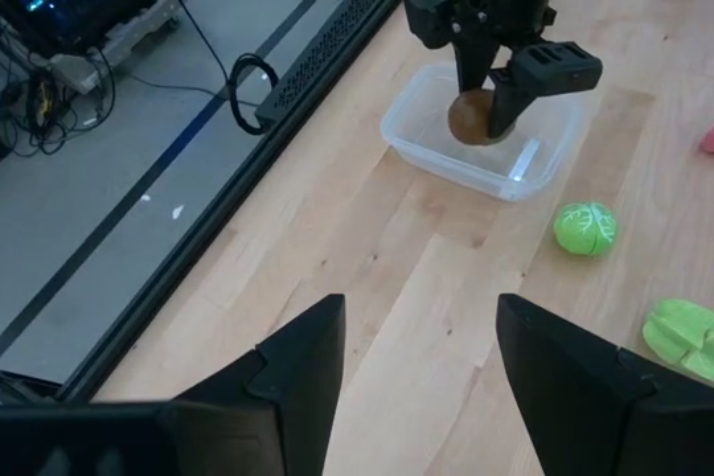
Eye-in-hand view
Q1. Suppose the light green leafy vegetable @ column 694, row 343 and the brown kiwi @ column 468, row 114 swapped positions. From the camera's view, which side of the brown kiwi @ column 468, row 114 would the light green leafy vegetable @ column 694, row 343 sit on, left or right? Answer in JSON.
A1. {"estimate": "left"}

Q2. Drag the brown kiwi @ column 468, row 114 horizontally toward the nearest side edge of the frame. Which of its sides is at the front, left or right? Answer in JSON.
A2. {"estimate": "right"}

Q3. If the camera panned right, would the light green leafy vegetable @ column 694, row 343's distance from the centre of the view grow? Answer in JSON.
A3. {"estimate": "no"}

